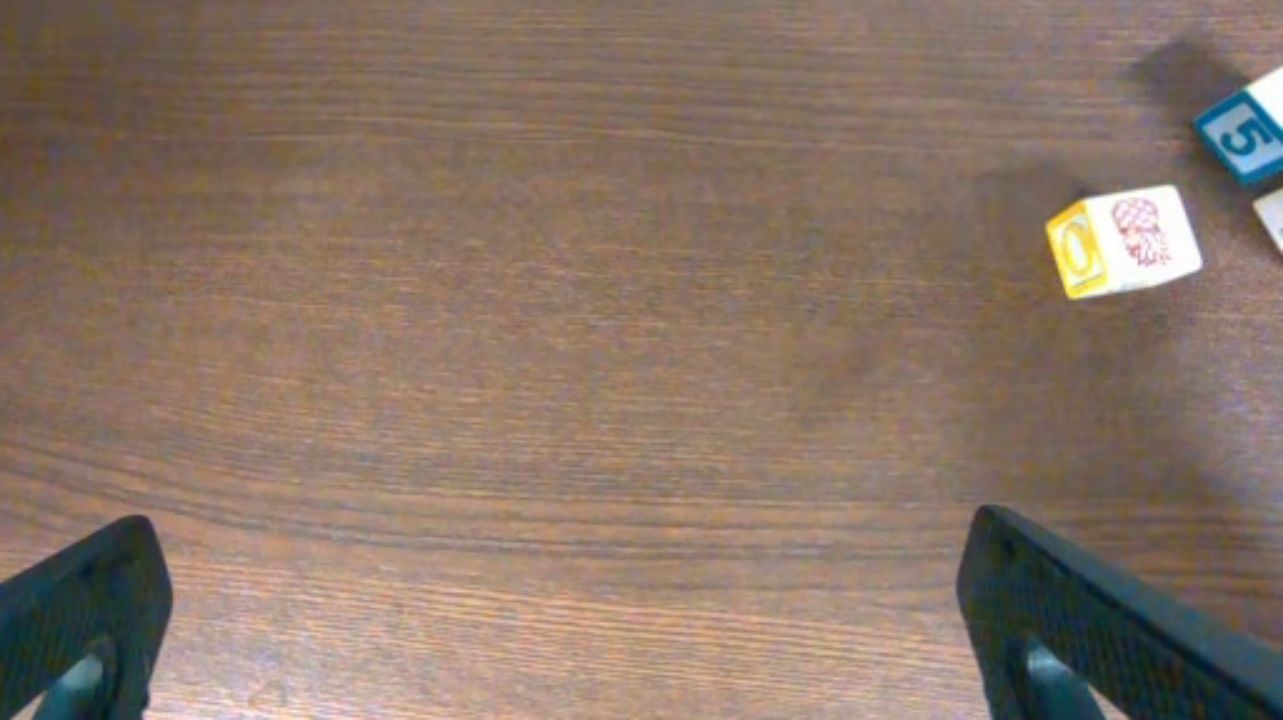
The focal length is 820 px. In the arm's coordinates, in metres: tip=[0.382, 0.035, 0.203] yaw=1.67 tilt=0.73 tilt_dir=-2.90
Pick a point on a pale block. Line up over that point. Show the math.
Pale block: at (1121, 236)
Where the gripper would land: (639, 517)
Offset right in the picture ~ 0.164 m
Offset up in the picture ~ 0.093 m
Picture right, in the arm's axes = (cos(yaw), sin(yaw)) = (cos(1.67), sin(1.67)) = (-0.099, 0.995)
Picture up, in the arm's axes = (-sin(yaw), cos(yaw)) = (-0.995, -0.099)
Move = offset right * picture right + offset up * picture up = 0.164 * (-0.099, 0.995) + 0.093 * (-0.995, -0.099) = (-0.109, 0.154) m
Target = tip + move = (0.382, 0.035) + (-0.109, 0.154) = (0.273, 0.189) m
Length of the move = sqrt((-0.109)**2 + 0.154**2) = 0.189 m
Already lined up (within 0.02 m)? 0.189 >= 0.02, so no
